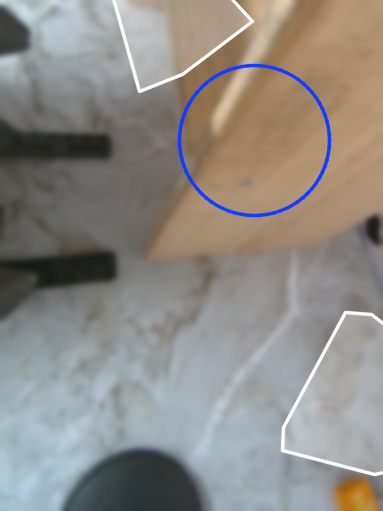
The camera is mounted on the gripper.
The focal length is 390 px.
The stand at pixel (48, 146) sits 18 in from the camera.
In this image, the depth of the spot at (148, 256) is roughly 17 in.
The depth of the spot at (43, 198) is 17 in.
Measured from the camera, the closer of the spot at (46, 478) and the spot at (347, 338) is the spot at (46, 478).
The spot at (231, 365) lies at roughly 17 in from the camera.
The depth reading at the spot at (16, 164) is 17 in.
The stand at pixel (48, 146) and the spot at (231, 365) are 12 in apart.
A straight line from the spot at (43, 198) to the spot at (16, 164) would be 2 in long.
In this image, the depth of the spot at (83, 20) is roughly 20 in.
